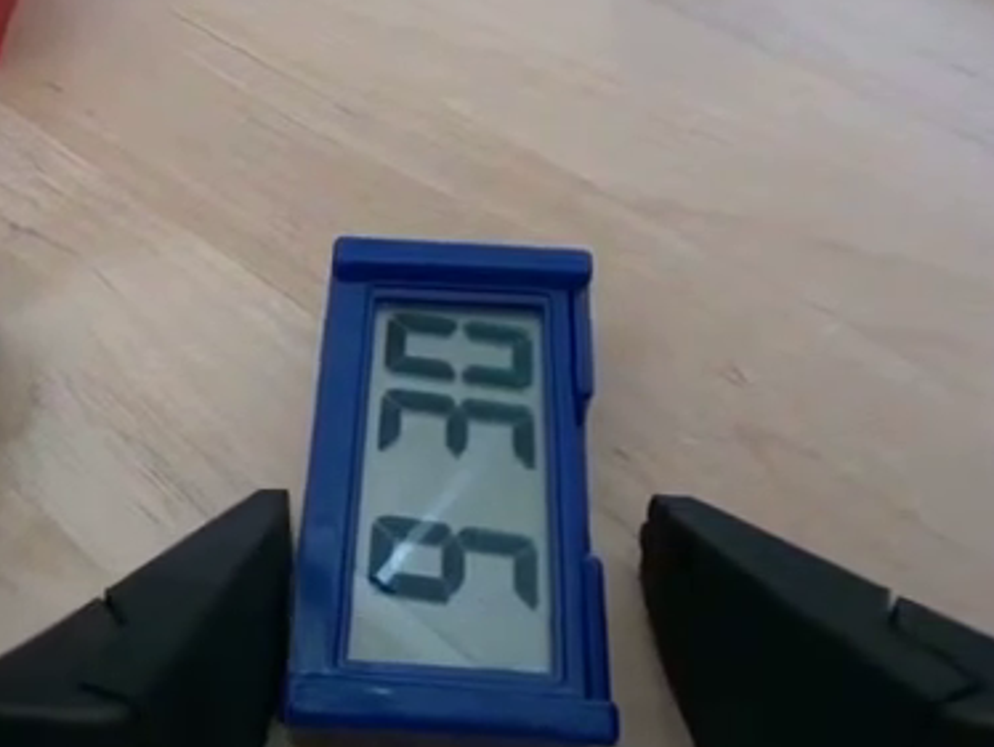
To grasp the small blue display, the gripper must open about 2.8 centimetres.
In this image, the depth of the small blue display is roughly 9.0 centimetres.
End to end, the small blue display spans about 5.2 centimetres.
